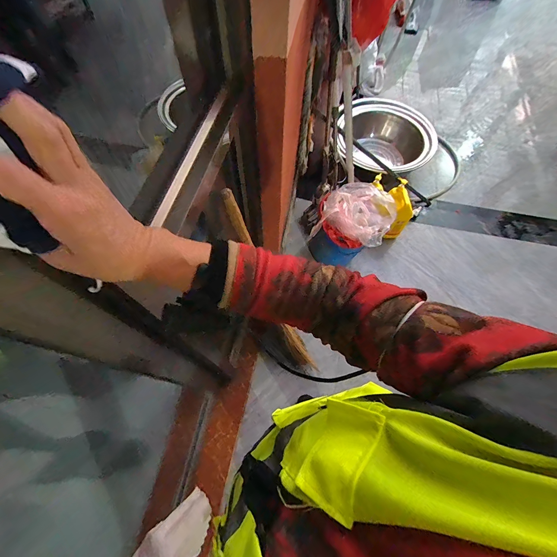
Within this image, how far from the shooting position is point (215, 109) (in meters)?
0.564

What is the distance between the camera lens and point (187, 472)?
44.75 inches

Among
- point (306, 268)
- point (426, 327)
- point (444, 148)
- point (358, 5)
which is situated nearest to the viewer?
point (426, 327)

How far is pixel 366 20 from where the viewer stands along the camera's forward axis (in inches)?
41.43

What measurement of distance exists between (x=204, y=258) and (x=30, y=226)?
0.129 meters

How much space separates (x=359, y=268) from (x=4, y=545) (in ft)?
6.370

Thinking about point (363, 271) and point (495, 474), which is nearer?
point (495, 474)

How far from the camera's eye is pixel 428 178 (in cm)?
215.7

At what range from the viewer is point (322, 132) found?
1.528 metres

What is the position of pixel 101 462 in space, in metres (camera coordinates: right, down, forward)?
(-0.754, 0.783, 1.174)

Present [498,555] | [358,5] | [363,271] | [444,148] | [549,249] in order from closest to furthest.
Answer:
1. [498,555]
2. [358,5]
3. [363,271]
4. [549,249]
5. [444,148]

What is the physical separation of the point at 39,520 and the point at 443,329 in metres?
1.566

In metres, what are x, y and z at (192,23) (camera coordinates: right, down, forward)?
(-0.176, -0.520, 0.564)

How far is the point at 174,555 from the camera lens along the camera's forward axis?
0.425 meters

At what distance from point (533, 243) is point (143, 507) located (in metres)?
2.849

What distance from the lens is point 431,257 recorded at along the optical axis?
1.817 meters

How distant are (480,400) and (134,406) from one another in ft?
4.539

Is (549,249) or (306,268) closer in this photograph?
(306,268)

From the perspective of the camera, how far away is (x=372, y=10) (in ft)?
3.299

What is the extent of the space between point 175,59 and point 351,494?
0.875 meters

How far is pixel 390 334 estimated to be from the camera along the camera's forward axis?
0.242 m

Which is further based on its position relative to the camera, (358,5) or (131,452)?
(131,452)

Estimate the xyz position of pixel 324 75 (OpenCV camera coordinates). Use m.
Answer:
(0.204, -0.911, 1.237)
